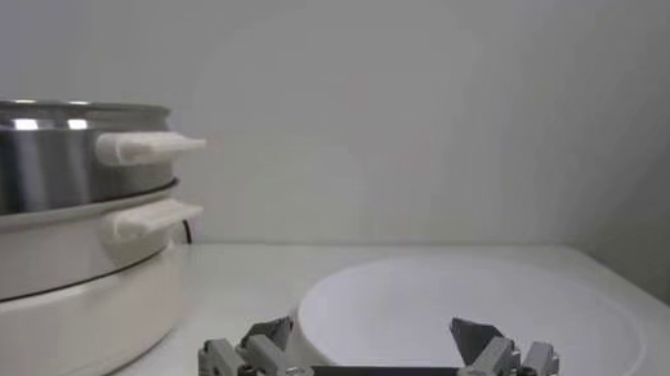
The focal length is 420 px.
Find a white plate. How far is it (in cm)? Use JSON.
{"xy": [375, 314], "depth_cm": 45.0}
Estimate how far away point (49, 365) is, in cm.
30.5
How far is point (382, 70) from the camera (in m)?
0.660
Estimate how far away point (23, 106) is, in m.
0.271
